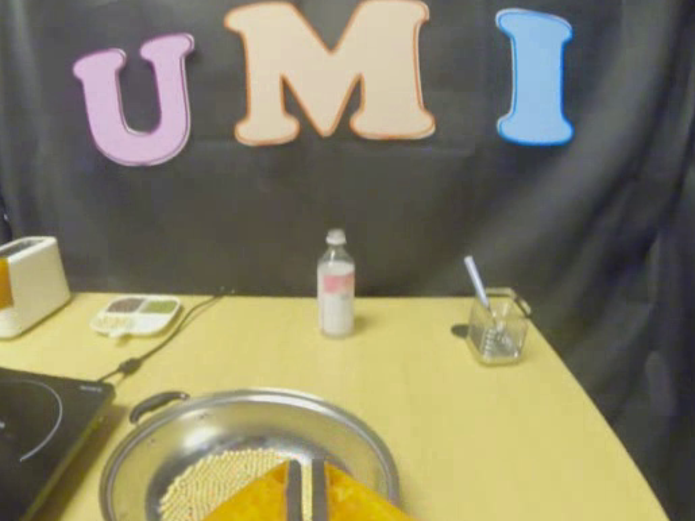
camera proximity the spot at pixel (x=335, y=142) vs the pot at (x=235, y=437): pot at (x=235, y=437)
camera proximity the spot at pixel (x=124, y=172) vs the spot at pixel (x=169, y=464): spot at pixel (x=169, y=464)
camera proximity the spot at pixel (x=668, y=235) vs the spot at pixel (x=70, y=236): spot at pixel (x=668, y=235)
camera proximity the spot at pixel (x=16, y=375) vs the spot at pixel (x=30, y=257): spot at pixel (x=16, y=375)
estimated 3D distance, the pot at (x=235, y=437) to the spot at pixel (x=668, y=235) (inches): 37
